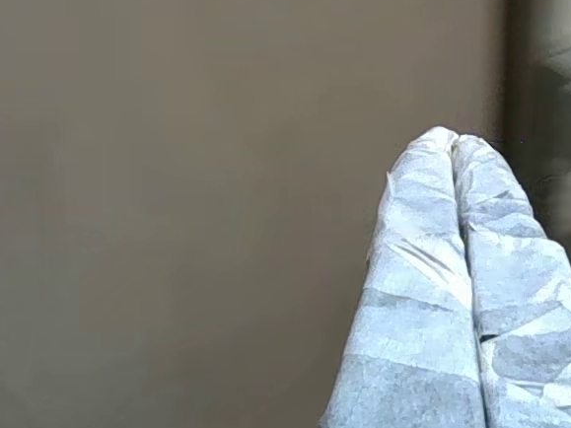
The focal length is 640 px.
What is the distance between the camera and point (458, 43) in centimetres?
56.6

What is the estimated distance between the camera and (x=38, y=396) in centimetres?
81.4

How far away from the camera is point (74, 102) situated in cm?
55.9

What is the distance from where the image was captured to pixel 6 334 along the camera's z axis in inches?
28.93

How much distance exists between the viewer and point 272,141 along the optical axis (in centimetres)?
61.1

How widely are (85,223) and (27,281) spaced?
0.10 m

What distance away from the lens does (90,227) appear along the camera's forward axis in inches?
25.65

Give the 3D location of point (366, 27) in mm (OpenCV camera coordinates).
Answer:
(70, -161, 543)

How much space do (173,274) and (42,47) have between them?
0.28 meters

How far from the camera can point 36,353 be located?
0.76m

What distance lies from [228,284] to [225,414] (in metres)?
0.26

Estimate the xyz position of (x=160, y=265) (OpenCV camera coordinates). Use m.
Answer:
(-0.127, 0.053, 0.700)

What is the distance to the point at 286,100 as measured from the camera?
583 millimetres

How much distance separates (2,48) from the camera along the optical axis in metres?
0.52

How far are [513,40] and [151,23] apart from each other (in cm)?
32.0

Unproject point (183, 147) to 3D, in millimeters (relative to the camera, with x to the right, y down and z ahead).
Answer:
(-89, -61, 603)

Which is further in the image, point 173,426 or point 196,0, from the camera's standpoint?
point 173,426

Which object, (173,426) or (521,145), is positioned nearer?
(521,145)

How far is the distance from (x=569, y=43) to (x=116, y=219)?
471mm

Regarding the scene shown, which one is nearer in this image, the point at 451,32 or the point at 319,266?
the point at 451,32

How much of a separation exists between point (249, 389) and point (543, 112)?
20.74 inches
